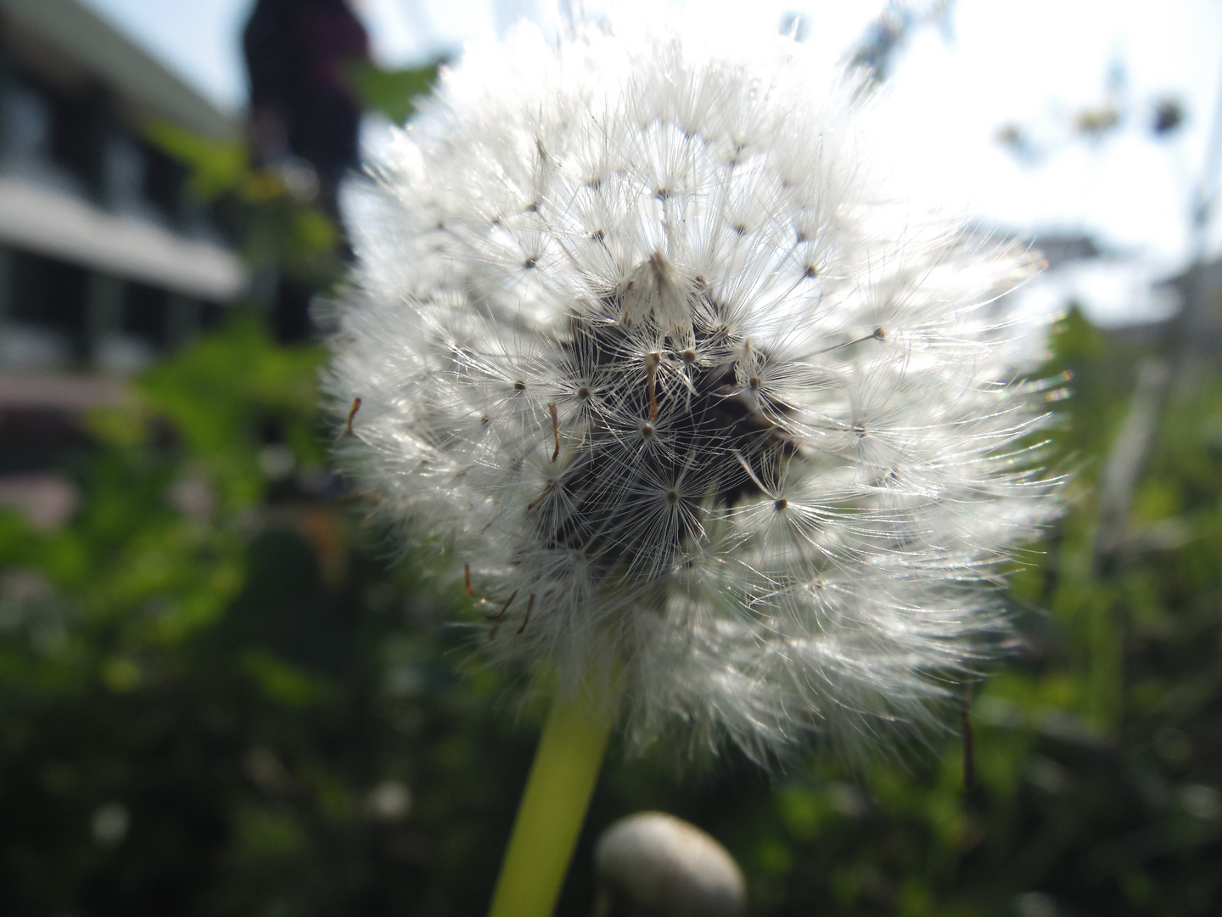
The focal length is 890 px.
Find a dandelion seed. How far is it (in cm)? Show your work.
Position in the image: (738, 407)
Edges: (439, 89), (952, 713)
Size in pixels = √((952 − 439)² + (713 − 89)²) = 808 px
Real size ≈ 4.4 cm
Distance from the camera = focal length × real size ÷ size in pixels = 890 × 4.4 ÷ 808 = 4.8 cm
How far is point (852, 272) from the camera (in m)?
0.049
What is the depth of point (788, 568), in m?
0.048
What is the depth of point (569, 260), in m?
0.049
